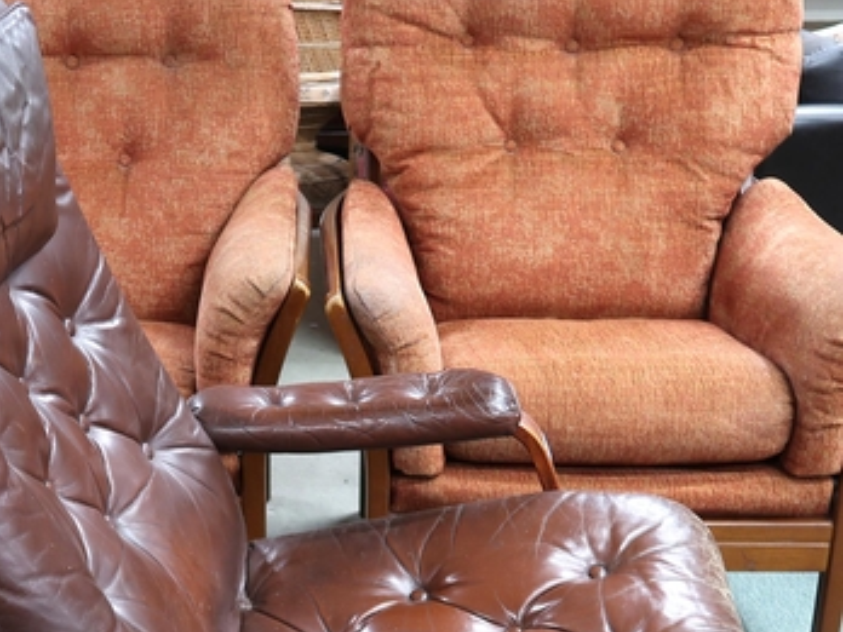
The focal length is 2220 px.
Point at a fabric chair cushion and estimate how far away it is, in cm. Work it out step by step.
Location: (628, 391)
Edges: (444, 364), (793, 415)
Apparent span = sqrt((793 - 444)^2 + (415 - 364)^2) = 353 px
Real span: about 44.5 cm
Depth = focal length * real span / apparent span = 2220 * 44.5 / 353 = 279.9 cm
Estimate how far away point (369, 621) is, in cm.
233.0
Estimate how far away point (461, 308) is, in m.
3.220
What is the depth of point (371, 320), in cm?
276.1
